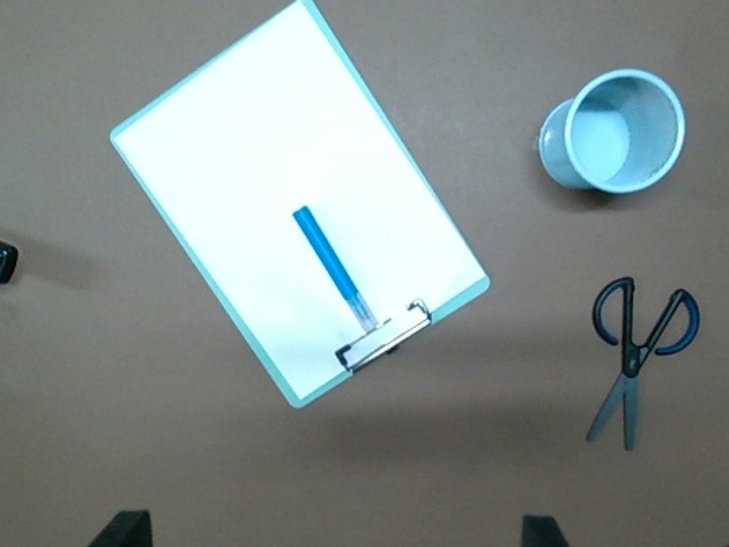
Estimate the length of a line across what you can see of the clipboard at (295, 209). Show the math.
Physical size ≈ 21.9 cm
Edge pixels: (202, 273), (398, 140)
Apparent size = √((398 - 202)² + (273 - 140)²) = 237 px
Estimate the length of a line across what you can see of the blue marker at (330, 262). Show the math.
Physical size ≈ 12.9 cm
Edge pixels: (299, 210), (373, 331)
Apparent size = √((373 - 299)² + (331 - 210)²) = 142 px
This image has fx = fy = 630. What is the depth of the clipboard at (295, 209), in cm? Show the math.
Depth = focal length × physical size / apparent size = 630 × 21.9 / 237 = 58.2 cm
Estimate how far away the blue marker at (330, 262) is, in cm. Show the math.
Depth = focal length × physical size / apparent size = 630 × 12.9 / 142 = 57.2 cm
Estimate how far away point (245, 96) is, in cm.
56.6
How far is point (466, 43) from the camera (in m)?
0.555
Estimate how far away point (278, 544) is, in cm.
61.9
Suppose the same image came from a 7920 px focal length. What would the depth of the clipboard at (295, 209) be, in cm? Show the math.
Depth = focal length × physical size / apparent size = 7920 × 21.9 / 237 = 731.8 cm
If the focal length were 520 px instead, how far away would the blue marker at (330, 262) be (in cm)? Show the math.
Depth = focal length × physical size / apparent size = 520 × 12.9 / 142 = 47.2 cm
